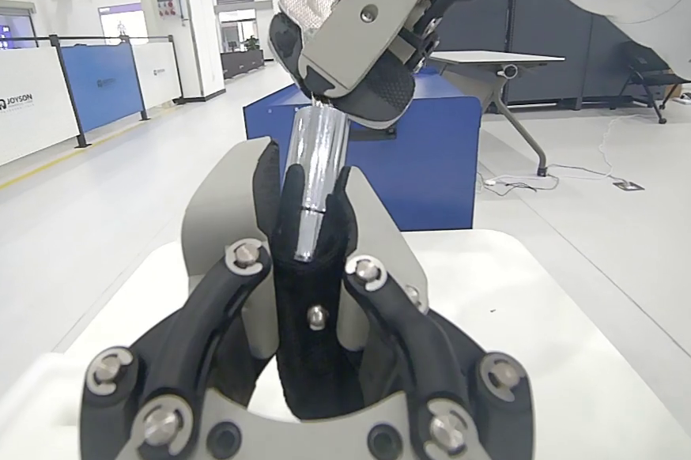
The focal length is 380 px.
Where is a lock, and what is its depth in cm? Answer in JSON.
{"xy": [319, 147], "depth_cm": 11.8}
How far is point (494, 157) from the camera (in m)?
2.870
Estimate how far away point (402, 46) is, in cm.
14.3
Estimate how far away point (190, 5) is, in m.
5.481
